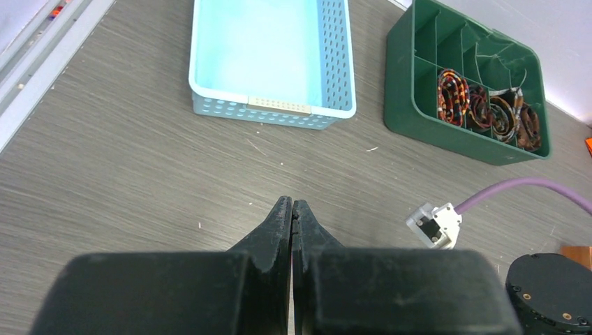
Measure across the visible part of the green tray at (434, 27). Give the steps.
Actual size ≈ 31.1 cm
Edges: (386, 57), (545, 110)
Apparent size = √((545 − 386)² + (110 − 57)²) = 168 px
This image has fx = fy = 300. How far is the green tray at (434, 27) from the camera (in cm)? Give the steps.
Distance from the camera = focal length × actual size ÷ apparent size = 300 × 31.1 ÷ 168 = 55.5 cm
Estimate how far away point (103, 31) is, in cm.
38.8
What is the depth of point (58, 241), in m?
0.317
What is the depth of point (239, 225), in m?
0.387
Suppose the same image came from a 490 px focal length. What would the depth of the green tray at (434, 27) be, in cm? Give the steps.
Distance from the camera = focal length × actual size ÷ apparent size = 490 × 31.1 ÷ 168 = 90.7 cm
